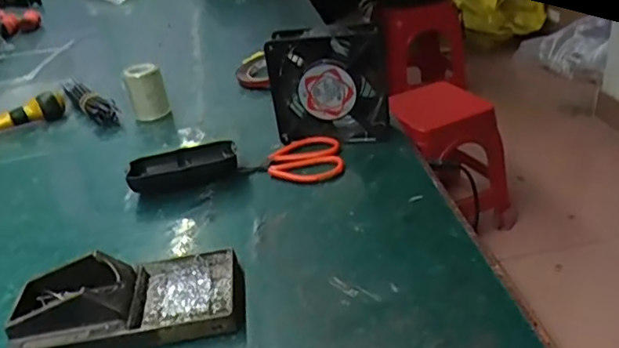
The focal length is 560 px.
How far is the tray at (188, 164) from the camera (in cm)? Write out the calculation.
Edge pixels: (125, 180), (236, 157)
Real size ≈ 11.7 cm
Size in the image = sqrt((236 - 125)^2 + (180 - 157)^2) = 113 px
Distance = focal length * real size / size in the image = 560 * 11.7 / 113 = 58.0 cm
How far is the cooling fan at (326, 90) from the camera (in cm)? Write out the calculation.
Edge pixels: (270, 83), (386, 83)
Real size ≈ 12.4 cm
Size in the image = 386 - 270 = 116 px
Distance = focal length * real size / size in the image = 560 * 12.4 / 116 = 59.9 cm
